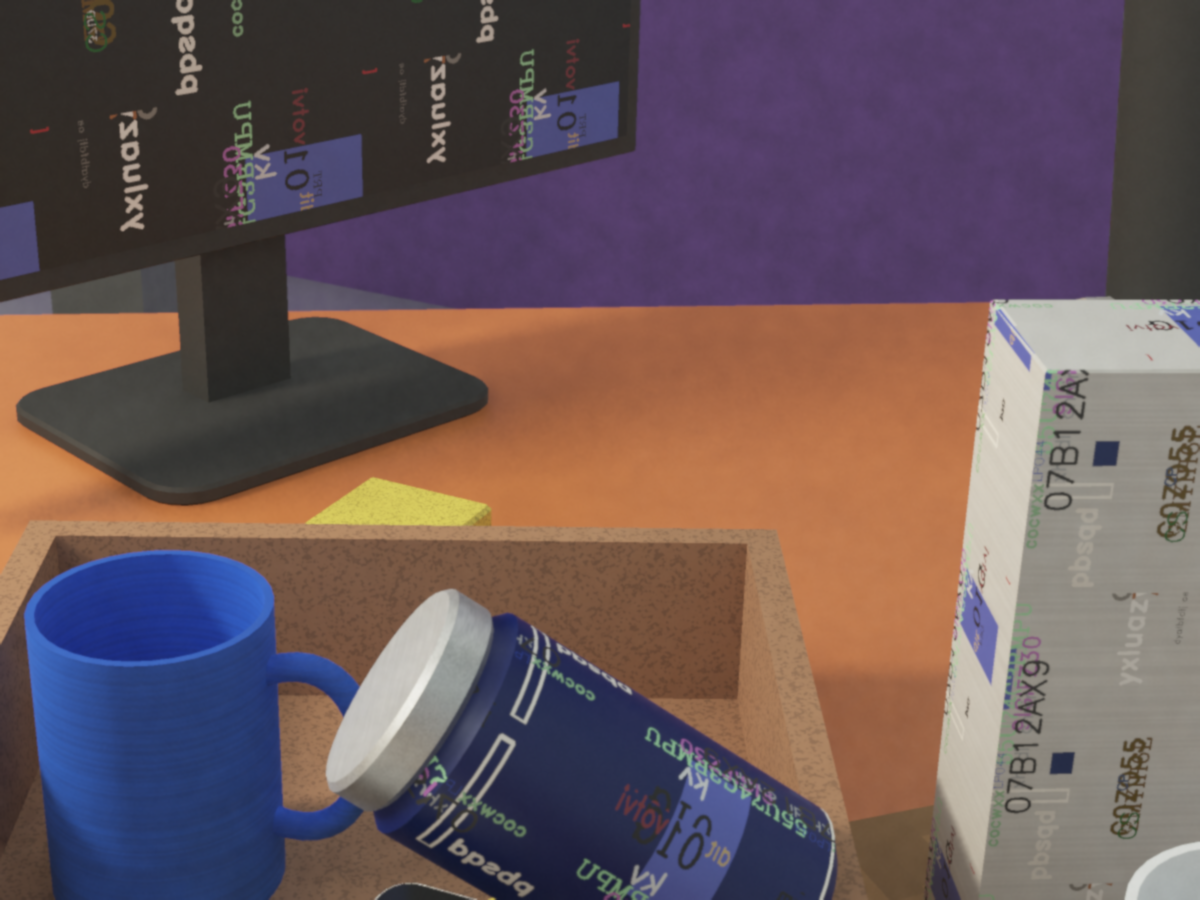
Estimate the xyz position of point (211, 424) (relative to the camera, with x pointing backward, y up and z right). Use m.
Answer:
(-1.050, 0.014, -0.206)

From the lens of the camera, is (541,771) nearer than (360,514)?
Yes

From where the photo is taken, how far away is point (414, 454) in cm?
104.6

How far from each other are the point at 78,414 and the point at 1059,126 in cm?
223.1

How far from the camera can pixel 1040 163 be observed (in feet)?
9.97

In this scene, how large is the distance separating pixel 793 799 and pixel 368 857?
198 millimetres

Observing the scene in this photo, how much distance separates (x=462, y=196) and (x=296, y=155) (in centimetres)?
249.0

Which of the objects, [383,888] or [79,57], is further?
[79,57]

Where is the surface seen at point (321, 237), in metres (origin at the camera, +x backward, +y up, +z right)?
(-3.696, 0.397, -0.521)

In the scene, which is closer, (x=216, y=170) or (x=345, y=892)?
(x=345, y=892)

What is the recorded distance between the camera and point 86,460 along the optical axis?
3.346 ft

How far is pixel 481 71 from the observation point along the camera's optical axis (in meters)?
1.13

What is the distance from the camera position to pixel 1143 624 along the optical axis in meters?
0.59

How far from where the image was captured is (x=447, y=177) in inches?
44.78

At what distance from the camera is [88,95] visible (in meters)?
0.96

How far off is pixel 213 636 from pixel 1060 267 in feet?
8.38

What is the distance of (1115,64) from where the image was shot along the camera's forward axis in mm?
2937
